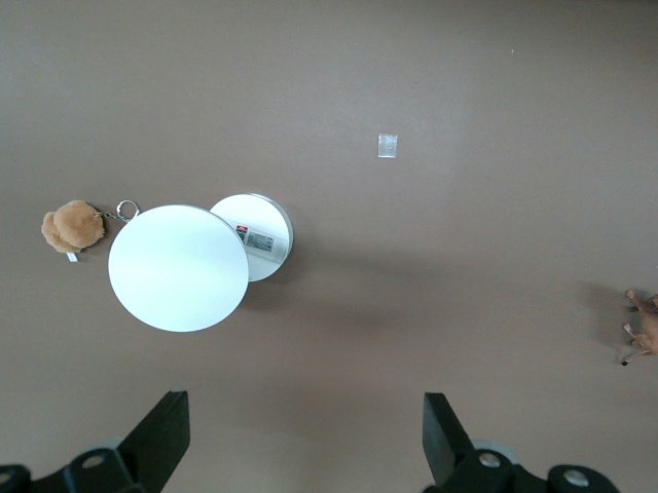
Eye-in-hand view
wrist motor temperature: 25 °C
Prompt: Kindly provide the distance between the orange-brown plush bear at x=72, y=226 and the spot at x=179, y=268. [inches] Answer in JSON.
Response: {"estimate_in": 10.9}

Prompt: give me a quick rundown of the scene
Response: Two white round discs overlap left of centre, with a fluffy tan keychain beside them on the left. A small clear square piece sits above centre and a brown figurine is cut off at the right edge. The gripper fingers show at the bottom over a plain grey-brown surface.

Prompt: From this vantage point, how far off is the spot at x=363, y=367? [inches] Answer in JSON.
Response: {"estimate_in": 23.3}

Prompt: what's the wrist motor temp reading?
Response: 25 °C

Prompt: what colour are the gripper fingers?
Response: The gripper fingers are black.

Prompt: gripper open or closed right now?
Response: Open, fingers apart

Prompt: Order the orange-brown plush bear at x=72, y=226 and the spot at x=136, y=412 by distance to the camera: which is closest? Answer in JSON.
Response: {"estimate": "orange-brown plush bear at x=72, y=226"}

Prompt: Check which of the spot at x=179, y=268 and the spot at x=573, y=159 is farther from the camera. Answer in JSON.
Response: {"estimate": "spot at x=573, y=159"}

